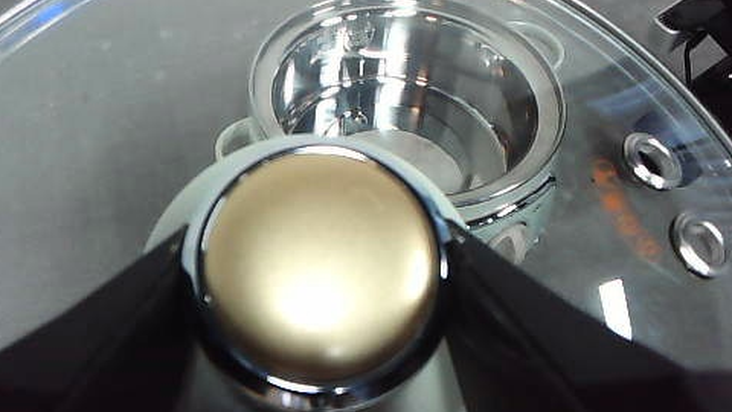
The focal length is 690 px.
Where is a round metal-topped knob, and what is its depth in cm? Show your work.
Pixel: (317, 244)
Opposite edges: (202, 267), (438, 267)
Apparent span = 438 − 202 = 236 px
Actual span ≈ 3.5 cm
Depth = focal length × actual span / apparent span = 690 × 3.5 / 236 = 10.2 cm
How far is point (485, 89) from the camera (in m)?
0.576
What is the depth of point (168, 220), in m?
0.141
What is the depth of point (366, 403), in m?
0.096
